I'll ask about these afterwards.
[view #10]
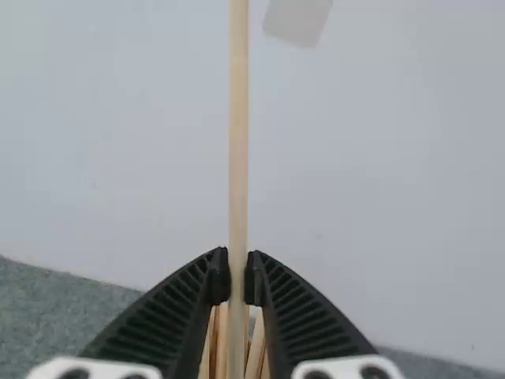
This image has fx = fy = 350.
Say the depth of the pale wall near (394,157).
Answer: 36.9 centimeters
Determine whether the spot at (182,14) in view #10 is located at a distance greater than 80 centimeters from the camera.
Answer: No
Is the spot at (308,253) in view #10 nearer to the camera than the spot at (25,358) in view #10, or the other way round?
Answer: The spot at (25,358) in view #10
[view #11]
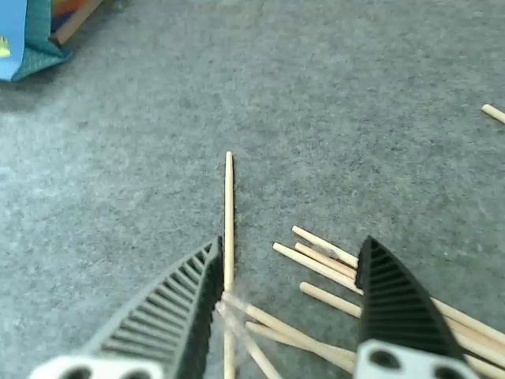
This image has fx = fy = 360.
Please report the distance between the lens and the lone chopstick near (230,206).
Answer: 24.2 centimeters
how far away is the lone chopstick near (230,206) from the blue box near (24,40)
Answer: 25.2 centimeters
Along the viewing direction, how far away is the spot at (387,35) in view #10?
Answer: 33.3 centimeters
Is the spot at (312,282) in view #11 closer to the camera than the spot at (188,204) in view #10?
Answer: Yes
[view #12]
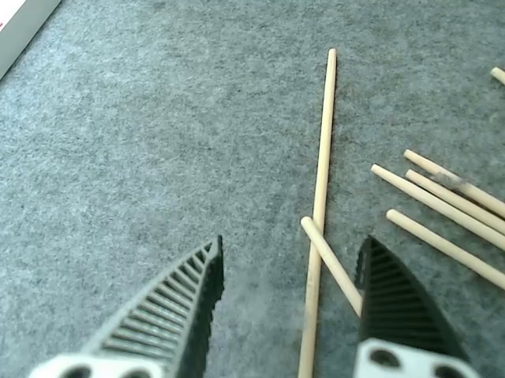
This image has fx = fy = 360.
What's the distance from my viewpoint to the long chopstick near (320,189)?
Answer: 18.2 centimeters
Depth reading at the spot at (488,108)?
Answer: 19.2 centimeters
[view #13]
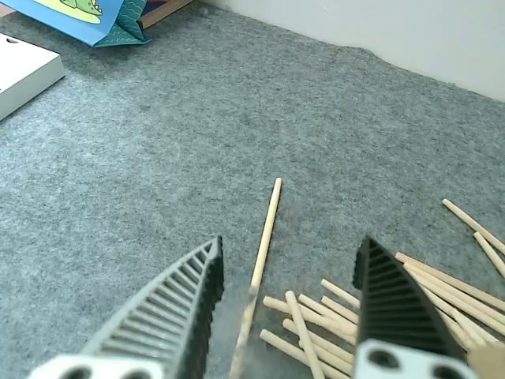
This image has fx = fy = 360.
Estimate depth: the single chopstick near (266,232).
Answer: 24.7 centimeters
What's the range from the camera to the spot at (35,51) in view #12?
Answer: 26.5 centimeters
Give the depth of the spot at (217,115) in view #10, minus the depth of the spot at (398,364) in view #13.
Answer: 29.0 centimeters
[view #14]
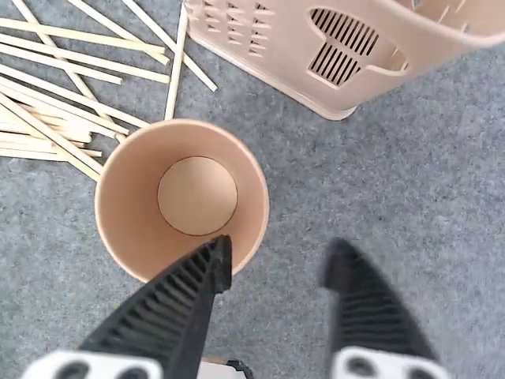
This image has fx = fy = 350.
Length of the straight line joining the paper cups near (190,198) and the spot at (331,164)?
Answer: 11.0 centimeters
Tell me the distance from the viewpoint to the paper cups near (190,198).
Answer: 25.6 centimeters
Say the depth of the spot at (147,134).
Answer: 17.1 centimeters
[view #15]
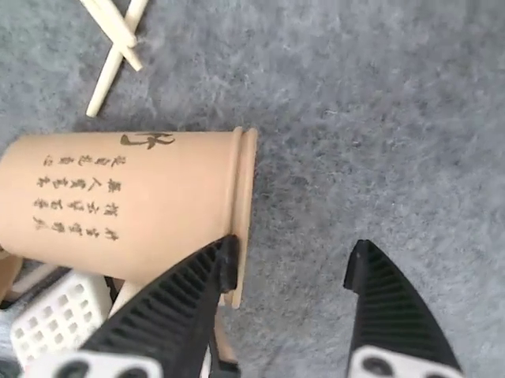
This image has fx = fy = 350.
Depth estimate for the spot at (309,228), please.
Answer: 19.6 centimeters
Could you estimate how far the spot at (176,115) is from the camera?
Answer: 17.0 centimeters
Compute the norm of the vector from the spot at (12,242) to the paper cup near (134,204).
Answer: 6.4 centimeters
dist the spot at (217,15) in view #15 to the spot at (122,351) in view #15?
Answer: 13.8 centimeters
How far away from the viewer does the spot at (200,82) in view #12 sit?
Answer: 22.9 centimeters
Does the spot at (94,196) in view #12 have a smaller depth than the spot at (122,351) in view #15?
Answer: No
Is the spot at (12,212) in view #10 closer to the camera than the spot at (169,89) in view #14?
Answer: No
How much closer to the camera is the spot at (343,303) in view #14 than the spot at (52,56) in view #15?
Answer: 6.1 centimeters
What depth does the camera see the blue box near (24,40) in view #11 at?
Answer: 32.0 centimeters
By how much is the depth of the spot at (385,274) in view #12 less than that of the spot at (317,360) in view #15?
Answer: 12.4 centimeters
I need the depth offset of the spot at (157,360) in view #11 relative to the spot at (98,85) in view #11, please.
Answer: -26.4 centimeters
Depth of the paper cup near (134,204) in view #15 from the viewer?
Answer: 13.6 centimeters
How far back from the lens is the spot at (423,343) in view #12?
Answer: 7.8 centimeters
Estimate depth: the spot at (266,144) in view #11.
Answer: 27.8 centimeters
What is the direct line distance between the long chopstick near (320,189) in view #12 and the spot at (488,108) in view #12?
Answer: 10.3 centimeters
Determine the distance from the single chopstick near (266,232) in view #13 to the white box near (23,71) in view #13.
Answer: 24.8 centimeters
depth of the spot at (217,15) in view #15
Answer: 15.7 centimeters
